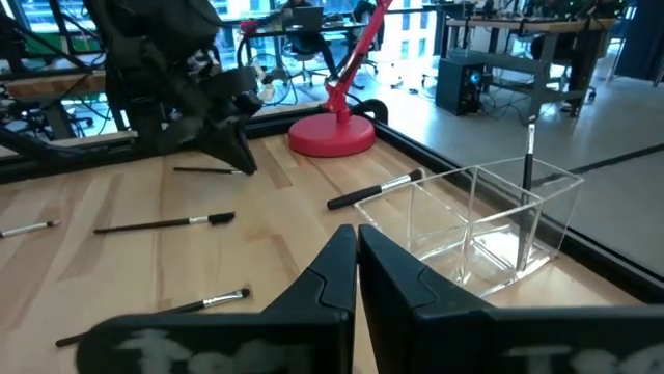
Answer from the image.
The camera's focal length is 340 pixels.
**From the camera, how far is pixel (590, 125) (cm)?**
Somewhere near 291.4 cm.

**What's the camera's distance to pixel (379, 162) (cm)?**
Depth: 49.9 cm.

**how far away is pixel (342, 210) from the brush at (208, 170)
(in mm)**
Just about 227 mm.

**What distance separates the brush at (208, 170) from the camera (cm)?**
Looks like 49.7 cm.

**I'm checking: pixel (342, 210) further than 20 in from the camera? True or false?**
False

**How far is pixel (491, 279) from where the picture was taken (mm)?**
Approximately 283 mm.

